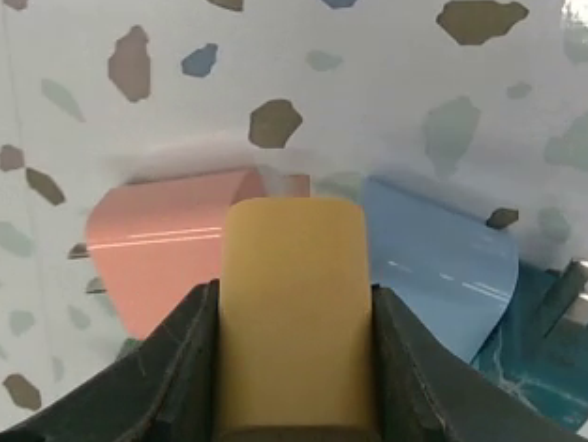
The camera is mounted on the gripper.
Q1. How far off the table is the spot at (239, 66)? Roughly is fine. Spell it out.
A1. zero inches

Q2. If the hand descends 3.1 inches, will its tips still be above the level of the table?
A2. no

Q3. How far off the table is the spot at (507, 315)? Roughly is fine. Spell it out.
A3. one inch

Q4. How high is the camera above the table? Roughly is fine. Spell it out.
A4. seven inches

